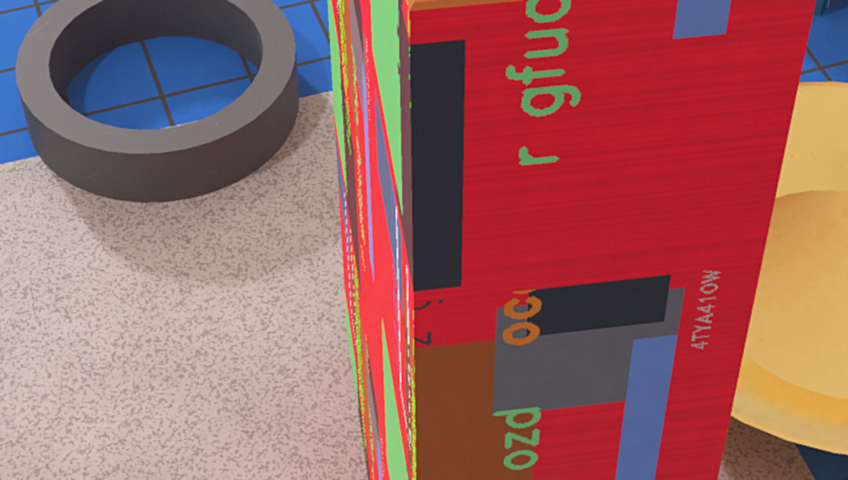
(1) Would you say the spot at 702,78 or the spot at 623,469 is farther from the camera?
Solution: spot at 623,469
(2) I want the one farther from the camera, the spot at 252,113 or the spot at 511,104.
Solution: spot at 252,113
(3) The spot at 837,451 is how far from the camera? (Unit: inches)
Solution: 20.2
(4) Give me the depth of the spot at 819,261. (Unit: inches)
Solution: 23.1
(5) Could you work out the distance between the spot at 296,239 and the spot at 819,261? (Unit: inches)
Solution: 6.9
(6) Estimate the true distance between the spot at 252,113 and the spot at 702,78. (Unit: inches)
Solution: 14.1
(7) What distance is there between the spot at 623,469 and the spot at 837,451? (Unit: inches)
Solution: 7.7
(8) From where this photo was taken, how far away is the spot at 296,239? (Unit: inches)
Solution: 23.6
